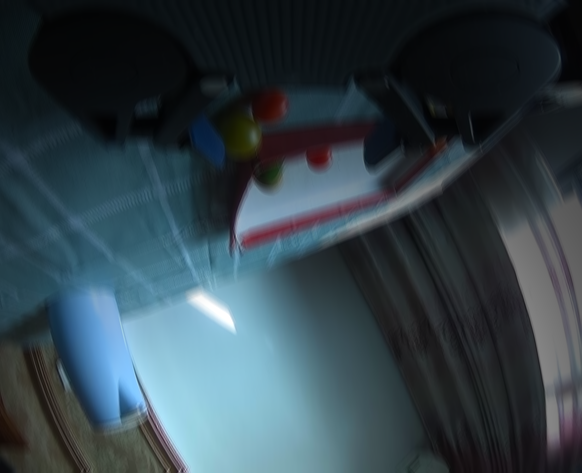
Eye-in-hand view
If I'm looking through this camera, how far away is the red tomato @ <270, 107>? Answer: Approximately 175 millimetres.
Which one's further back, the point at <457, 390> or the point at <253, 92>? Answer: The point at <457, 390> is deeper.
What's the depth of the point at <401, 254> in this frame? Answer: About 1206 millimetres from the camera.
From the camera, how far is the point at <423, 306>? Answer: The point at <423, 306> sits about 1159 millimetres away.
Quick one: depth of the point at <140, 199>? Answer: I'd say 225 millimetres.
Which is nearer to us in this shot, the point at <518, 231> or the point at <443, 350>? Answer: The point at <518, 231> is the nearer one.
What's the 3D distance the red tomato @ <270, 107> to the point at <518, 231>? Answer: approx 1142 millimetres
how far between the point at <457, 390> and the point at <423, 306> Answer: ~521 millimetres
